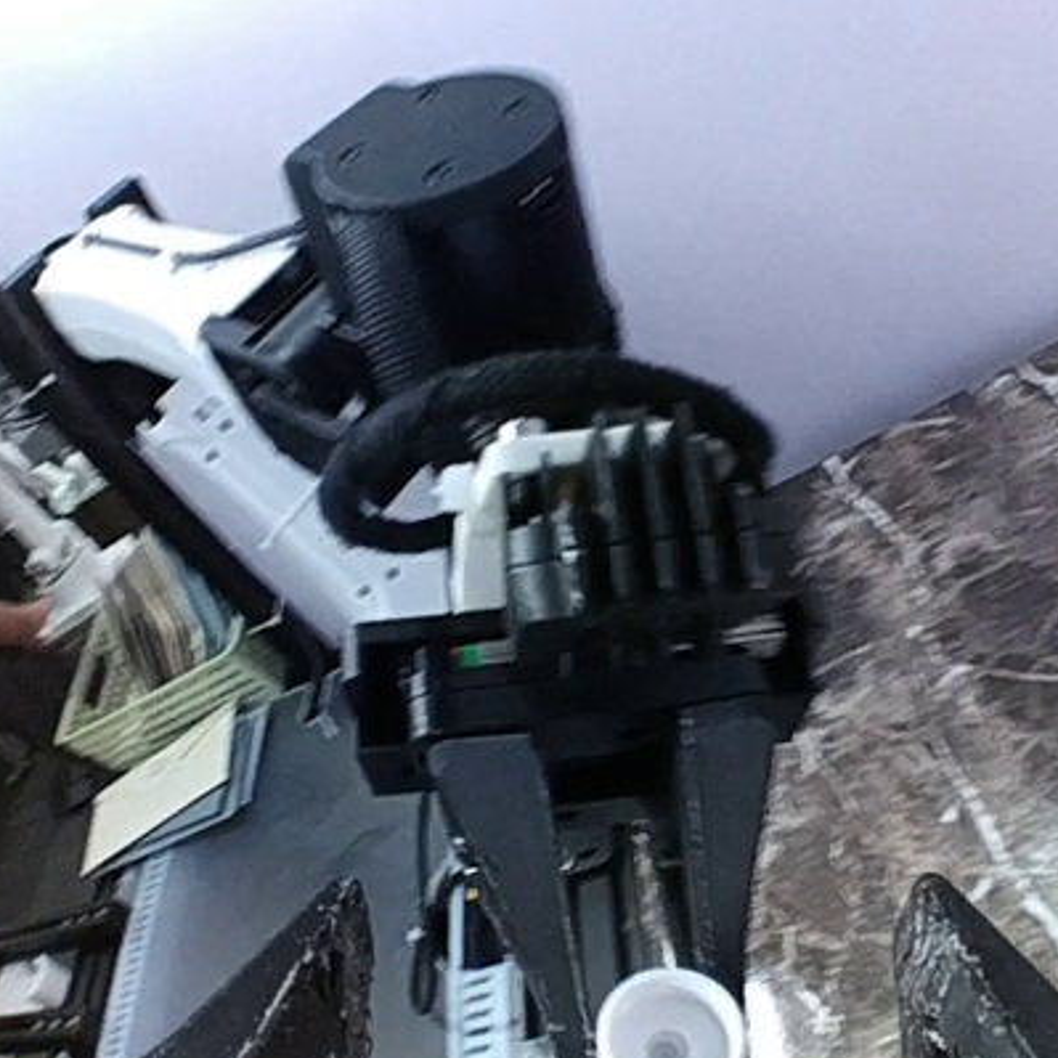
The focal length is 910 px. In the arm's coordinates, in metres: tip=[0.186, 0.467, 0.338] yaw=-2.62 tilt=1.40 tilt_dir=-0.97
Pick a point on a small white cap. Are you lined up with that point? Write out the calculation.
Small white cap: pixel (669, 1030)
Spot straight below the gripper: below the picture
Error right in the picture ≈ -0.020 m
Error up in the picture ≈ 0.006 m
Picture right, in the arm's axes = (cos(yaw), sin(yaw)) = (cos(-2.62), sin(-2.62)) = (-0.867, -0.498)
Picture up, in the arm's axes = (-sin(yaw), cos(yaw)) = (0.498, -0.867)
Move = error right · picture right + error up · picture up = -0.020 · (-0.867, -0.498) + 0.006 · (0.498, -0.867) = (0.020, 0.005) m
New position = tip + move = (0.186, 0.467) + (0.020, 0.005) = (0.206, 0.472) m
Length of the move = √(0.020² + 0.005²) = 0.021 m
Lined up (within 0.02 m)? 0.021 ≥ 0.02, so no
